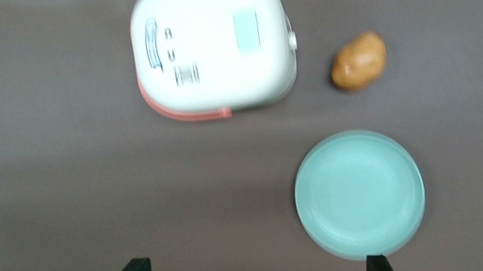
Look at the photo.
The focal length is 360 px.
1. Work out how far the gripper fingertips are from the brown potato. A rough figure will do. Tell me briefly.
approx 409 mm
